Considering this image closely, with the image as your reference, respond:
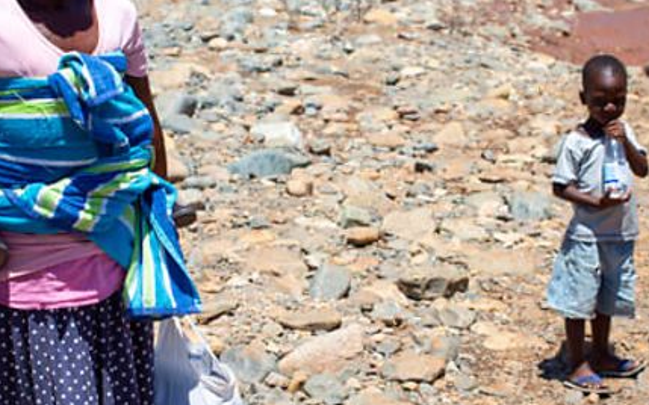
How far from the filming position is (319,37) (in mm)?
8045

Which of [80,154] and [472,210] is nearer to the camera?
[80,154]

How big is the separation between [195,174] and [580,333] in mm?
2187

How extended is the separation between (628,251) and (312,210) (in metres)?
1.68

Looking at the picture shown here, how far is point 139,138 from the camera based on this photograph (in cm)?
237

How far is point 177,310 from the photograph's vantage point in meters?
2.36

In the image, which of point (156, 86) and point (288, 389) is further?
point (156, 86)

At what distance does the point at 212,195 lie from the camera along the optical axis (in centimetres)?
532

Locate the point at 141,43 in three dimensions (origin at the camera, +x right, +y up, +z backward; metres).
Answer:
(-0.36, 0.32, -2.46)

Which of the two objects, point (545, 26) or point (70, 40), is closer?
point (70, 40)

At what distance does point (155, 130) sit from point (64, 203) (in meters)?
0.32

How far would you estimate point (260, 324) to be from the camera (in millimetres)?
4222

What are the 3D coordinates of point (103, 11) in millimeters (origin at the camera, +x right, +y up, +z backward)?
(-417, 361, -2353)

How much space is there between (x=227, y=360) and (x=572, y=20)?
6.69m

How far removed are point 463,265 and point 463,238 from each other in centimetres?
27

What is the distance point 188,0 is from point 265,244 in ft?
14.5

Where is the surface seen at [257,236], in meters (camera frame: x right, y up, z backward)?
(-0.27, -0.14, -4.93)

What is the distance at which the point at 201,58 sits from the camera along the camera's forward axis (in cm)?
741

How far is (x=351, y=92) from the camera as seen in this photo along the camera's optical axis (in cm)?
690

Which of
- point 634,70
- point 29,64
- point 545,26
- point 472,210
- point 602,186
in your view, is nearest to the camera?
point 29,64

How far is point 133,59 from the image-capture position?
2425 mm

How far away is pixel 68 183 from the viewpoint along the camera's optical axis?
7.48 feet

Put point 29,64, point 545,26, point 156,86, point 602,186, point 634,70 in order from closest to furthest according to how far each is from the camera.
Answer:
1. point 29,64
2. point 602,186
3. point 156,86
4. point 634,70
5. point 545,26
